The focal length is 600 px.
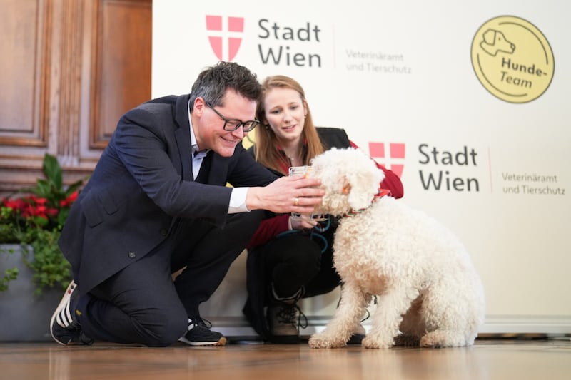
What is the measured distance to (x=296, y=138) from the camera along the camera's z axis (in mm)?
2852

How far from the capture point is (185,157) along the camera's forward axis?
7.47 feet

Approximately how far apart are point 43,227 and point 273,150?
4.44 feet

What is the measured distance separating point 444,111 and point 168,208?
1963mm

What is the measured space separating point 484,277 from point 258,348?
5.22ft

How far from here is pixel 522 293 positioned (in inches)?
134

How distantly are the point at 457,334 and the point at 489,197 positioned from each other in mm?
1395

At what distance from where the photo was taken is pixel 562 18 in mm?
3695

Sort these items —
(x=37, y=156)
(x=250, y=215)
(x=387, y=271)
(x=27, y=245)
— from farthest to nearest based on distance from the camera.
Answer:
(x=37, y=156), (x=27, y=245), (x=250, y=215), (x=387, y=271)

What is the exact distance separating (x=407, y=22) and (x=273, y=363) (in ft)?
8.07

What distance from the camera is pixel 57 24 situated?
3.82 meters

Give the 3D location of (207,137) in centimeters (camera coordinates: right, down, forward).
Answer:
(-30, -20, 231)

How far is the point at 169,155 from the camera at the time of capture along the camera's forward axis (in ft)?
7.41

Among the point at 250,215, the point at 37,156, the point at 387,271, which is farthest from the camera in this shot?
the point at 37,156

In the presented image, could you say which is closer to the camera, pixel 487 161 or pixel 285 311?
pixel 285 311

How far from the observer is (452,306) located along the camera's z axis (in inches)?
86.4

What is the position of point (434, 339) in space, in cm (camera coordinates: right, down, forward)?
(54, 55, 221)

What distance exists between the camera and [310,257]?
103 inches

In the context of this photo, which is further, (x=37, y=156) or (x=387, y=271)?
(x=37, y=156)

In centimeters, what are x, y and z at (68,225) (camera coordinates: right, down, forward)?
(-86, 14, 240)

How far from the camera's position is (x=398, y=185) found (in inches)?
108

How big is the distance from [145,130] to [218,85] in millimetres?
314

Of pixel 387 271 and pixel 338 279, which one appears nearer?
pixel 387 271
